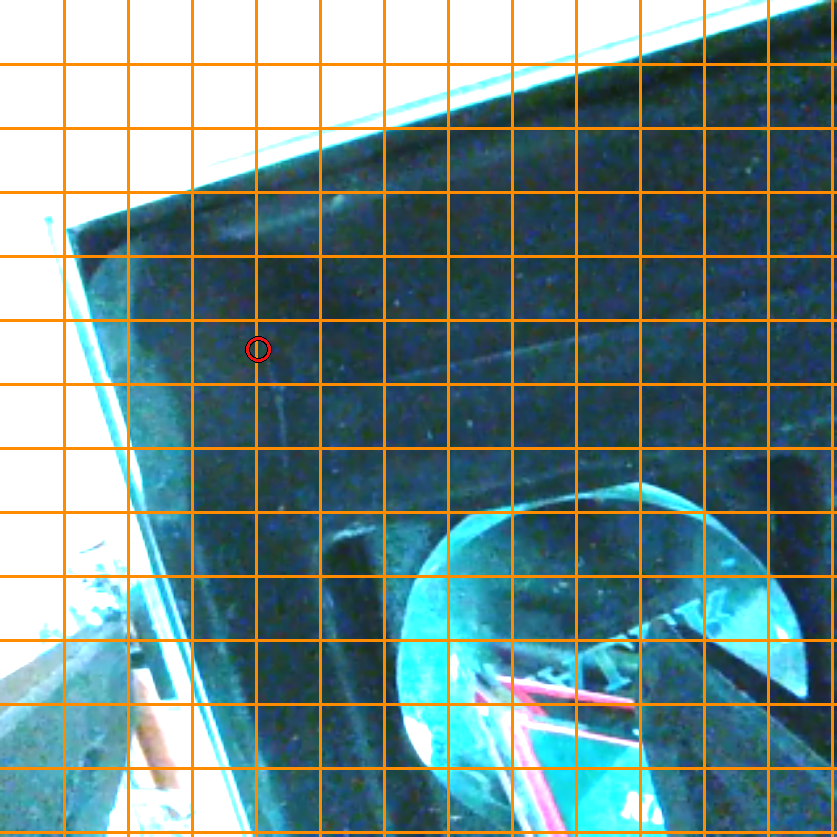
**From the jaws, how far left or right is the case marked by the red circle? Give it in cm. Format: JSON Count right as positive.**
{"right_cm": -1.8}

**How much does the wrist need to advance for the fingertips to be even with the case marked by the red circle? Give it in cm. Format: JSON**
{"estimate_cm": 1.5}

